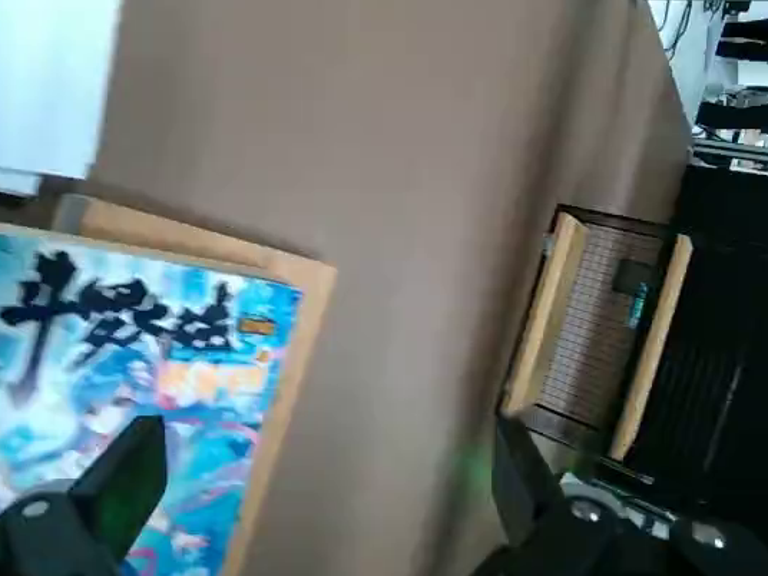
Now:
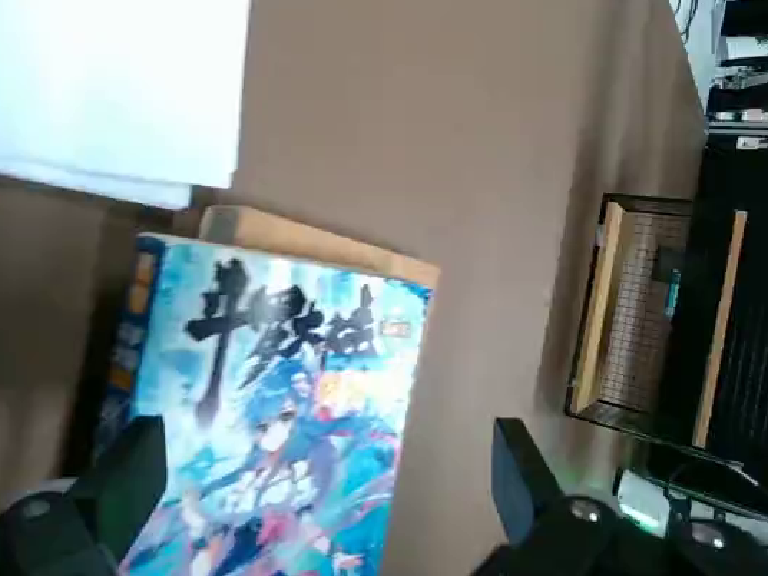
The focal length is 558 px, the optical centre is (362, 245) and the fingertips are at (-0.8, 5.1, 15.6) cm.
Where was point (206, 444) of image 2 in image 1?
[21, 423]
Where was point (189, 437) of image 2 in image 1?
[0, 415]
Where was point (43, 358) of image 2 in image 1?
out of view
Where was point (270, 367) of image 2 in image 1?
[101, 354]
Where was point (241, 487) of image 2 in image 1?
[62, 465]
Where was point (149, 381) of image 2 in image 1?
out of view
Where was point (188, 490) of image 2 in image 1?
out of view
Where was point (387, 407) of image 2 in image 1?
[243, 400]
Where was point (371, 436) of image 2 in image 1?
[223, 426]
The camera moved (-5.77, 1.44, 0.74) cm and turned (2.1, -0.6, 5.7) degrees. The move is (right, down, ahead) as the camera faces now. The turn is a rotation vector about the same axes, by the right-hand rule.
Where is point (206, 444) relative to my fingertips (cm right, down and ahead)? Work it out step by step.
In image 1: (21, 423)
Lens distortion: small
Corrected for the turn = (21, 423) rotated by (-2.1, 0.6, -5.7) degrees = (45, 478)
Disparity in x = 45 − 206 = -161 px
Pixels from centre = 45 − 362 = -317 px
Depth = (focal length × move right − pixels from centre × move ahead) / disparity = (558 × (-5.77) − (-317) × 0.74) / (-161) = (-3219.66 − (-234.58)) / (-161) = -2985.08 / (-161) = 18.5 cm
Right of the camera = (x − centre x) × depth / focal length = (206 − 362) × 18.5 / 558 = -5.2 cm
Down from the camera = (y − centre y) × depth / focal length = (444 − 245) × 18.5 / 558 = 6.6 cm
Offset = (right, down, depth) − fingertips = (-5.2, 6.6, 18.5) − (-0.8, 5.1, 15.6) = (-4.4, 1.5, 2.9) cm
Between the fingers? no
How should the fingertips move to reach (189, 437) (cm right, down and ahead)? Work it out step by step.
In image 1: (0, 415)
Lens distortion: small
Corrected for the turn = (0, 415) rotated by (-2.1, 0.6, -5.7) degrees = (23, 472)
Disparity in x = 23 − 189 = -166 px
Pixels from centre = 23 − 362 = -339 px
Depth = (focal length × move right − pixels from centre × move ahead) / disparity = (558 × (-5.77) − (-339) × 0.74) / (-166) = (-3219.66 − (-250.86)) / (-166) = -2968.8 / (-166) = 17.9 cm
Right of the camera = (x − centre x) × depth / focal length = (189 − 362) × 17.9 / 558 = -5.5 cm
Down from the camera = (y − centre y) × depth / focal length = (437 − 245) × 17.9 / 558 = 6.2 cm
Offset = (right, down, depth) − fingertips = (-5.5, 6.2, 17.9) − (-0.8, 5.1, 15.6) = (-4.7, 1.1, 2.3) cm
Between the fingers? no
